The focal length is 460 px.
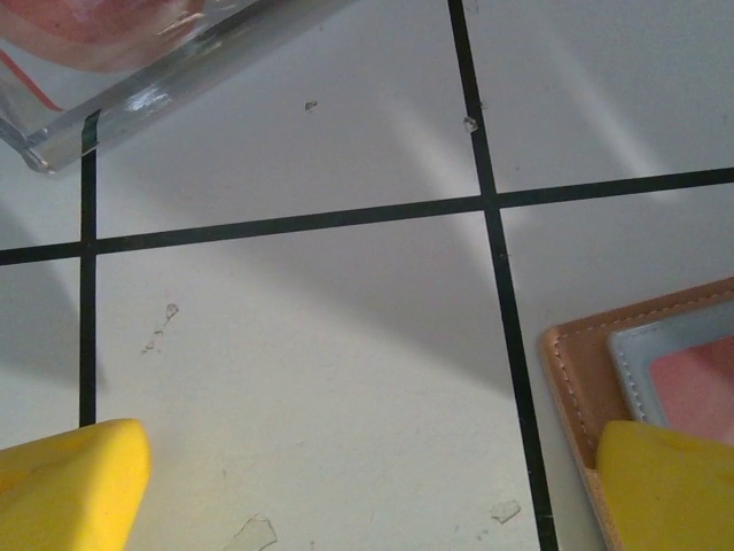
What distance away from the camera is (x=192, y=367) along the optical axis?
0.105m

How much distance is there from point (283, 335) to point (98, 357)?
44 mm

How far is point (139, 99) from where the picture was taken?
0.113 metres

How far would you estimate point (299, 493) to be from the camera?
0.099 m

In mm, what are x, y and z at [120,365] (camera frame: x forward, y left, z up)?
(105, 57, -20)

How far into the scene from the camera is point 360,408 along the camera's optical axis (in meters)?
0.102

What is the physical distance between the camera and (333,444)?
101mm

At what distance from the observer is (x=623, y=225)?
0.357 feet

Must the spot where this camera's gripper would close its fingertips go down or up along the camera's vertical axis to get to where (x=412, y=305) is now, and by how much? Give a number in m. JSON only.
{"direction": "up", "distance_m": 0.028}

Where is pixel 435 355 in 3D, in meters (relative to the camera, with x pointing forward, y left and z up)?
(0.104, -0.016, -0.018)

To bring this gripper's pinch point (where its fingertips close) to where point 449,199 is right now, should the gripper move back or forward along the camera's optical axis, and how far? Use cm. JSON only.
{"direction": "forward", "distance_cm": 1.8}

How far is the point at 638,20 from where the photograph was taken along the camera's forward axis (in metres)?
0.119

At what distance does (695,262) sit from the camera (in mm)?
107

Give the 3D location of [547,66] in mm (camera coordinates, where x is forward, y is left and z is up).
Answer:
(117, -48, 55)

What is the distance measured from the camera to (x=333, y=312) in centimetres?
10.7

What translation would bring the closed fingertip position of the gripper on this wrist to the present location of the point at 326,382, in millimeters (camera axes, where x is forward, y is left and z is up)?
(10, 10, 10)

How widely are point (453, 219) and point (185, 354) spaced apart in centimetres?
7.1

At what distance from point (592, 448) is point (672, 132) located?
80mm

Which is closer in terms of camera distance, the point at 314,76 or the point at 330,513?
the point at 330,513

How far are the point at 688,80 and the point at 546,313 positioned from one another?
73 millimetres

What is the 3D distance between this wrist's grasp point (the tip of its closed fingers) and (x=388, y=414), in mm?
10

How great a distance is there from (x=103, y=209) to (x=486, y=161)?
0.097 metres
